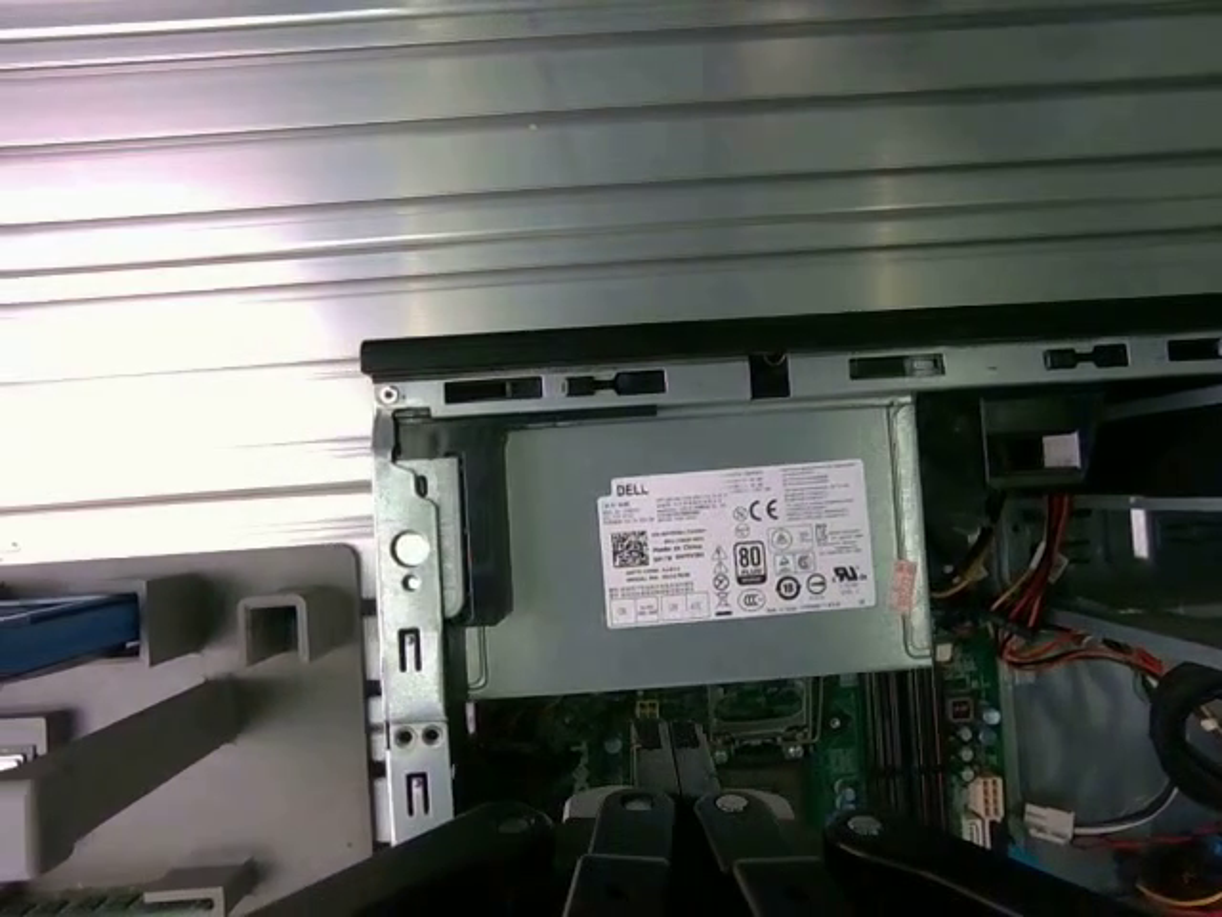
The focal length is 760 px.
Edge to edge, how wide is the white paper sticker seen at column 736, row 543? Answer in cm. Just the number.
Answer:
4.2
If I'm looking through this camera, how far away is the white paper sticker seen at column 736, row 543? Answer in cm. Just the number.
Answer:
21.7
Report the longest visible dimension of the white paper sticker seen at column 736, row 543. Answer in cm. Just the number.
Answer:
7.8
